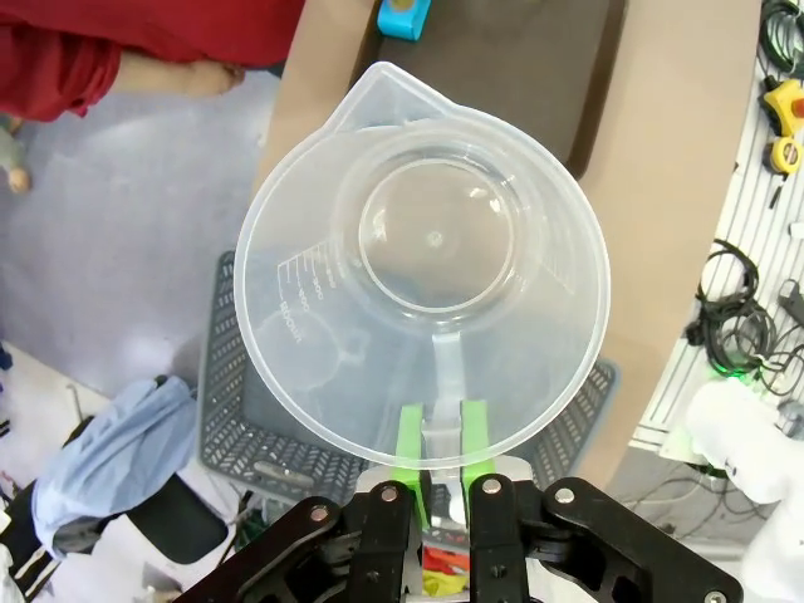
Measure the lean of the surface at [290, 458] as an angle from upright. 5 deg
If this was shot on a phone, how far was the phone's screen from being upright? 73 deg
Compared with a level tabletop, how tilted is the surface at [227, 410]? 87 deg
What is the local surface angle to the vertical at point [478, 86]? 89 deg
